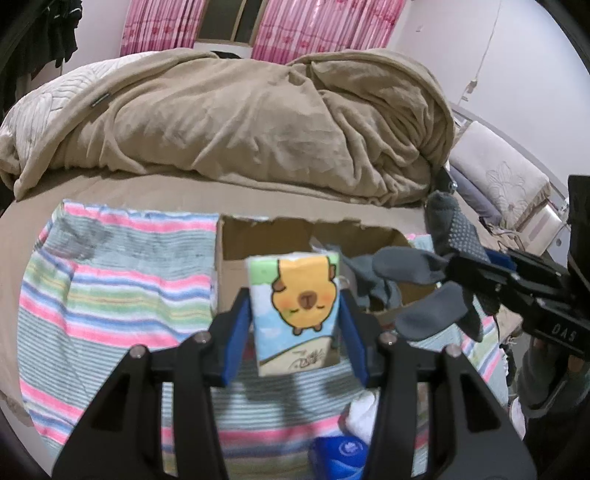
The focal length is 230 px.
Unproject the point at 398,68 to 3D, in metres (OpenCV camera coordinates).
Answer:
(0.239, -0.386, 0.363)

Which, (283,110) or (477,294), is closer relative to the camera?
(477,294)

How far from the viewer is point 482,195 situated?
0.940m

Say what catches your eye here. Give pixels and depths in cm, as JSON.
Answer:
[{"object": "striped blanket", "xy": [110, 295], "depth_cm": 18.5}, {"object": "tissue pack", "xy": [295, 314], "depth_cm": 10.2}]

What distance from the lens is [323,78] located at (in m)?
0.487

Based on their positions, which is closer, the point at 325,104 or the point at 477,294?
the point at 477,294

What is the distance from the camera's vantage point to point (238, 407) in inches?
6.00

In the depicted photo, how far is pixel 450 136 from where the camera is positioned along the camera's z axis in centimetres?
47.4

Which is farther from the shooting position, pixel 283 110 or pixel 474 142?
pixel 474 142

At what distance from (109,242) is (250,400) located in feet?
0.847

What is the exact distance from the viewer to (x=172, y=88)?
34.2cm

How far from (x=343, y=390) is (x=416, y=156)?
22.49 inches

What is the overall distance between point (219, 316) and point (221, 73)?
580 mm

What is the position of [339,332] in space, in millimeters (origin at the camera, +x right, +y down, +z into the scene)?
(24, 48, 108)

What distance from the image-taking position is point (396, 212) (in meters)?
0.573

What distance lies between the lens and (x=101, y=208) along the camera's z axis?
222mm

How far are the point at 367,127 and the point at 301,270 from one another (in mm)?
463

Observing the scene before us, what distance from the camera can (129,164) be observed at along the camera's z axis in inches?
13.17
